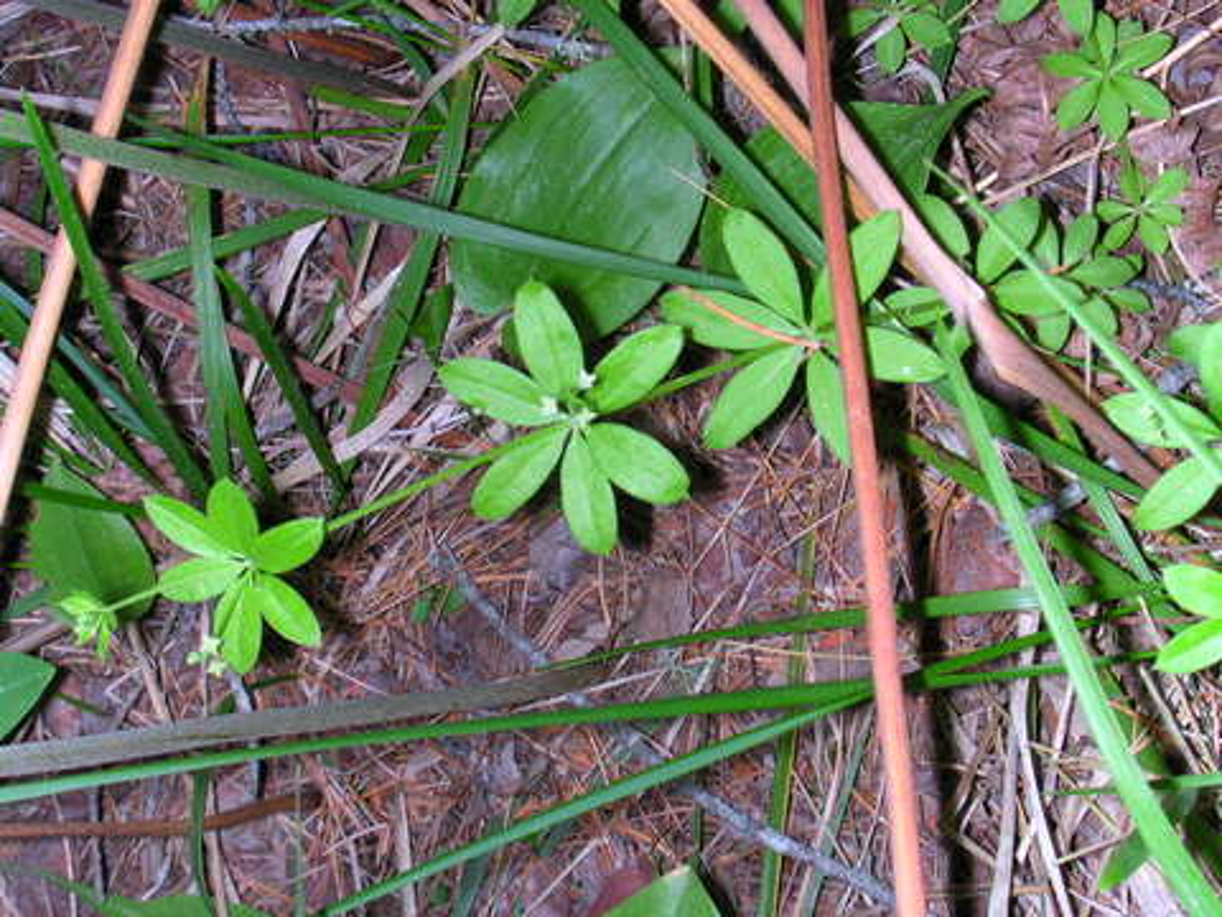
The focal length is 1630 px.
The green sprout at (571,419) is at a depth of 37 cm.
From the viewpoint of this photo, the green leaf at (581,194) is 44 cm away.
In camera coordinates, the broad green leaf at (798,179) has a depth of 42 cm.
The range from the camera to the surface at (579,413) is 37 cm.
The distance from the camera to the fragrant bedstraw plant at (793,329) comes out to 37 cm.
